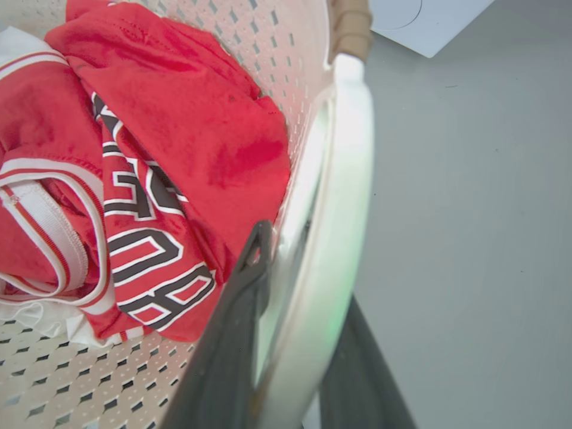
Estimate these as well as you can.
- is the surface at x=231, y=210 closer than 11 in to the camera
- yes
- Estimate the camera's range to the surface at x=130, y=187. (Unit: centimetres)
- I'd say 17.0 cm.
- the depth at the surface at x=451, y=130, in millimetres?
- Looks like 436 mm.
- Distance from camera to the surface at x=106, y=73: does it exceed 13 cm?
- yes
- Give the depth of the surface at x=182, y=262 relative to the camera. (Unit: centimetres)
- 16.5 cm from the camera.
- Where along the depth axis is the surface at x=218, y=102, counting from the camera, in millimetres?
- Somewhere near 189 mm.
